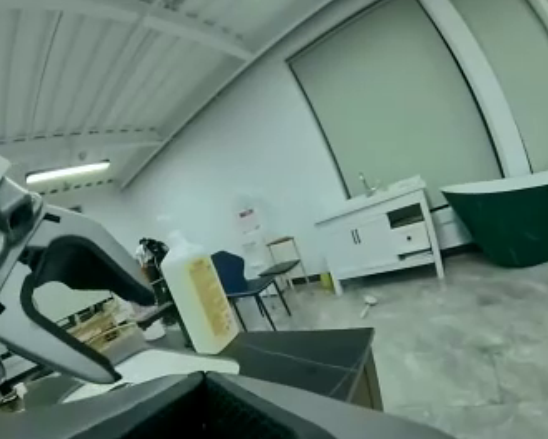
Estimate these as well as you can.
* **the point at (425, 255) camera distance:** 2032 mm
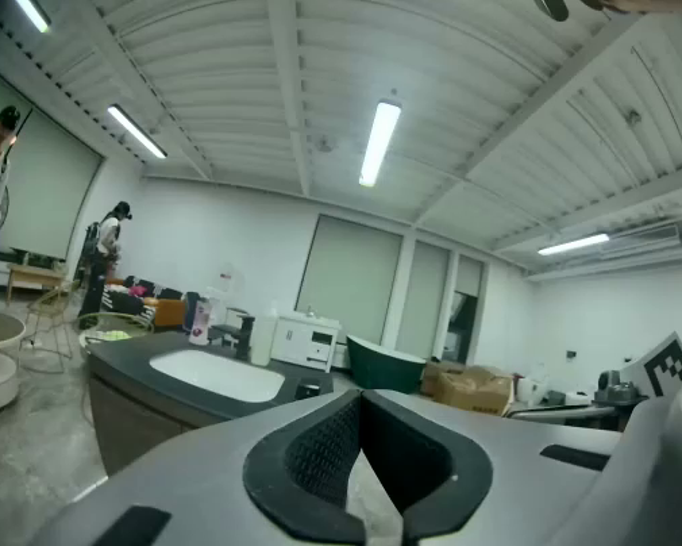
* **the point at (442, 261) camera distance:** 3638 mm
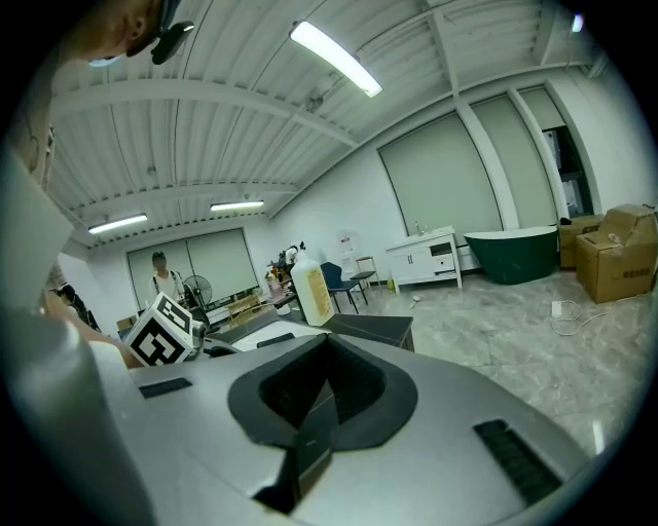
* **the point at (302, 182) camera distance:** 3584 mm
